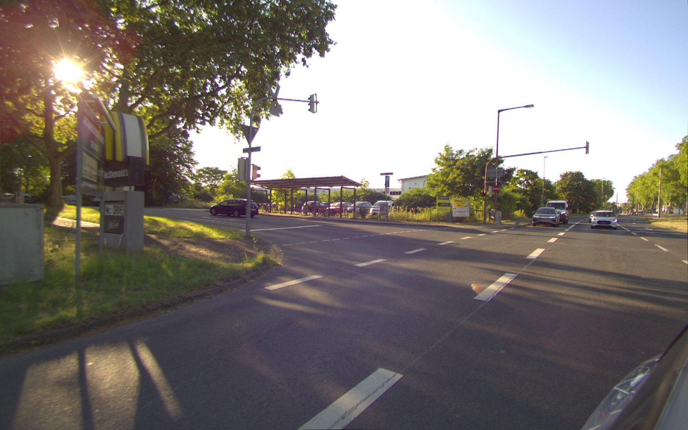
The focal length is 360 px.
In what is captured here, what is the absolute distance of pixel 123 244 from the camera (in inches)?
336

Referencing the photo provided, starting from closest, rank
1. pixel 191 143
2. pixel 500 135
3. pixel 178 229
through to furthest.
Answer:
pixel 178 229 < pixel 500 135 < pixel 191 143

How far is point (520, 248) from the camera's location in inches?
485

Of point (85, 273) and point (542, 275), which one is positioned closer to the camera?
point (85, 273)

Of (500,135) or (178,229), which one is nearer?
(178,229)

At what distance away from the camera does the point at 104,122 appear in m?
7.66

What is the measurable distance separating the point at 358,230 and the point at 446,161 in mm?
19480

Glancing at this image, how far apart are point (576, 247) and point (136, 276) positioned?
13911 millimetres

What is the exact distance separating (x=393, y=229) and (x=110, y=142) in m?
14.3

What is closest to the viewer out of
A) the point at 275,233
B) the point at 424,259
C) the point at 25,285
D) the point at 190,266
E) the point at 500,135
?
the point at 25,285

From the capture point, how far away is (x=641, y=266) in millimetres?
8976

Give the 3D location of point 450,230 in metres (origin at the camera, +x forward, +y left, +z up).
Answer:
(20.57, -6.44, -1.07)

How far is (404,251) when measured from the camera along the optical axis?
11.4m

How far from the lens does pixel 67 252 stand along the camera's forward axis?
730cm

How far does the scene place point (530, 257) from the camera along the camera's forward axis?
33.9 ft

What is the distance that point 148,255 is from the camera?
7.98m

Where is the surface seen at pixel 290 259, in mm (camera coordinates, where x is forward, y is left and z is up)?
(9667, 1330, -1284)

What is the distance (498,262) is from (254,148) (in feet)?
30.6

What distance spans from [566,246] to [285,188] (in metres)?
31.9

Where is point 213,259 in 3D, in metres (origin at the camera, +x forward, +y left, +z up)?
(8.49, 3.01, -1.11)

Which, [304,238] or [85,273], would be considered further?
[304,238]

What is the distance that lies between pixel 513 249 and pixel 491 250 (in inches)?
34.2

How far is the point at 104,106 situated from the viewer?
6.36 metres
